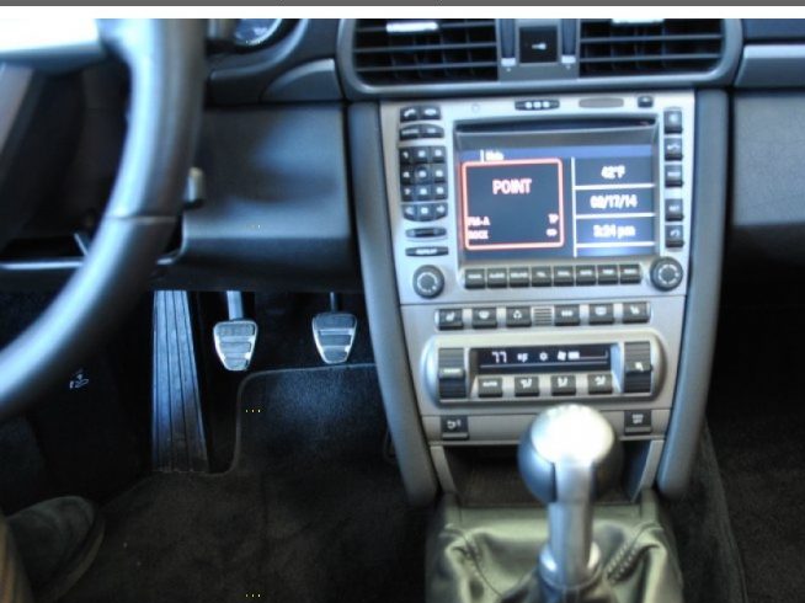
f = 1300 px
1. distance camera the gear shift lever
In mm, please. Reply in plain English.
841 millimeters, roughly.
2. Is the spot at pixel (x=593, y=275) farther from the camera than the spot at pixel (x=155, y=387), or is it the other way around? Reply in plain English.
My answer is the spot at pixel (x=155, y=387).
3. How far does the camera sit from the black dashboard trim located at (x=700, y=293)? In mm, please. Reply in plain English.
It's roughly 1034 millimeters from the lens.
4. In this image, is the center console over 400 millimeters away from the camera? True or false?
True
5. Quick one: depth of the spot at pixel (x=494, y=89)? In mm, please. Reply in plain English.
I'd say 986 millimeters.
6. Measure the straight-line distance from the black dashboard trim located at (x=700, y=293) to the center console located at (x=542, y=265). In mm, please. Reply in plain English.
129 millimeters
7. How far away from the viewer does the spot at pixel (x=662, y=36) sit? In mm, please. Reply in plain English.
It's roughly 962 millimeters from the lens.
